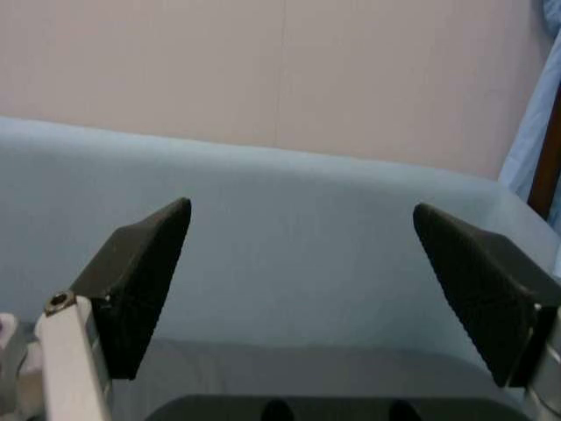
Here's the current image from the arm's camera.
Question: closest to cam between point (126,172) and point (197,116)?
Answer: point (126,172)

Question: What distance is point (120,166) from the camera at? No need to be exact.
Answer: 35 cm

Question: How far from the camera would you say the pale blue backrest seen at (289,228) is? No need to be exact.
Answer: 37 cm

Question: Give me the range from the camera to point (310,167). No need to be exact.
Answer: 37 cm

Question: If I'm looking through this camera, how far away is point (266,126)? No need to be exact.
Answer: 45 cm

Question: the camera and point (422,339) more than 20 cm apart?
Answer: yep

